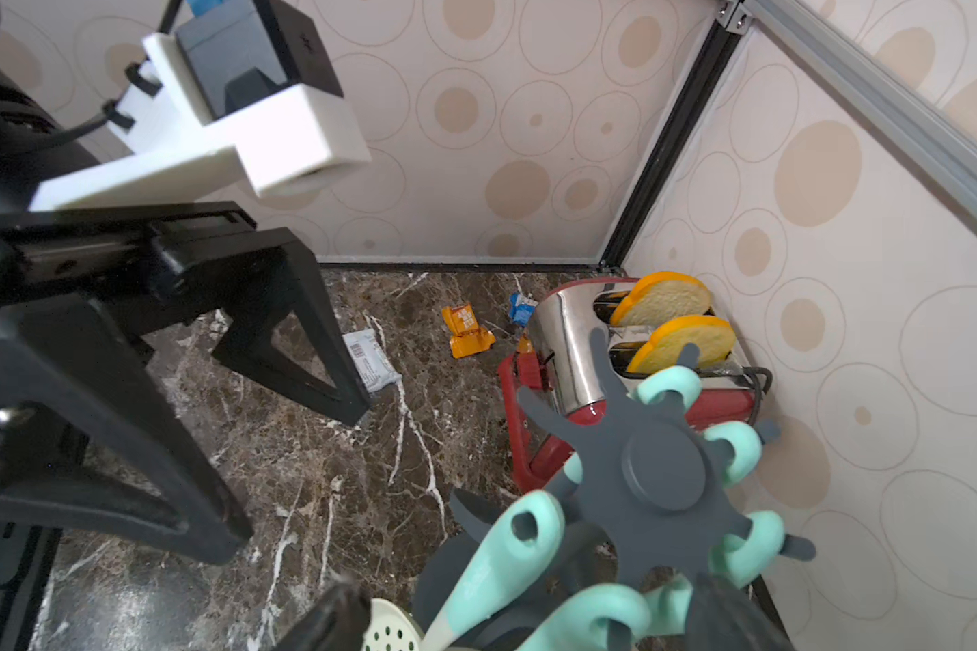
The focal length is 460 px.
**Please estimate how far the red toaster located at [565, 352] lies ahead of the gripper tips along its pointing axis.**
It's 35cm.

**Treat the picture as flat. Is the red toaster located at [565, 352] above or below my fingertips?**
In the picture, the red toaster located at [565, 352] is above the fingertips.

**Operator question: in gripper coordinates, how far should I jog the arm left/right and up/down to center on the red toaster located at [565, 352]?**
Move 3cm to the right and 13cm down.

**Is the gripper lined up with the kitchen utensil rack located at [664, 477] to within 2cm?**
Nope

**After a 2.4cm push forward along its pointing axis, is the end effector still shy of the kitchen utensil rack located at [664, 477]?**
Yep

